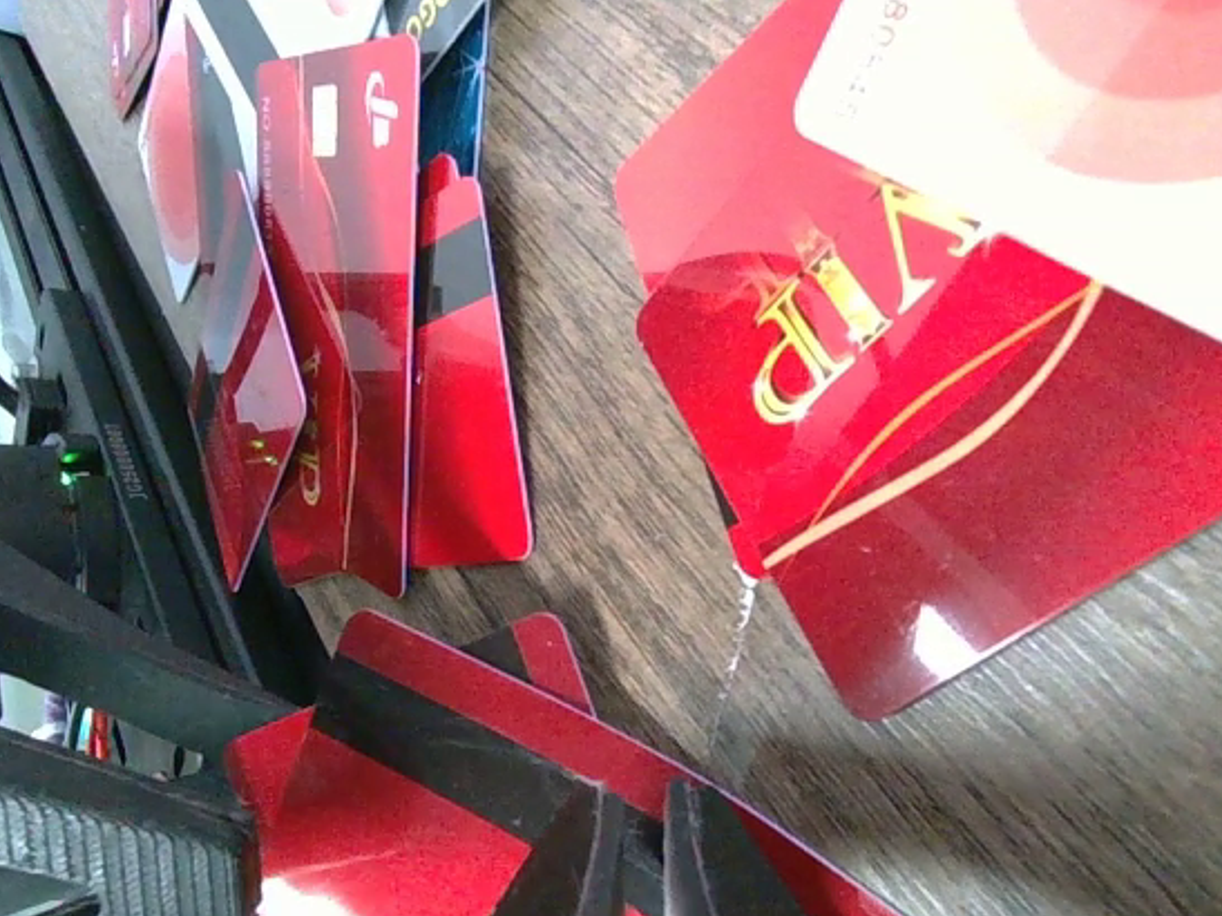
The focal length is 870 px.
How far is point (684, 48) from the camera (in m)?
0.10
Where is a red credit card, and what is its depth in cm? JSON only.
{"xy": [338, 110], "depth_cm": 13.9}
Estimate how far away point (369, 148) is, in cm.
13.3
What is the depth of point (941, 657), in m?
0.08
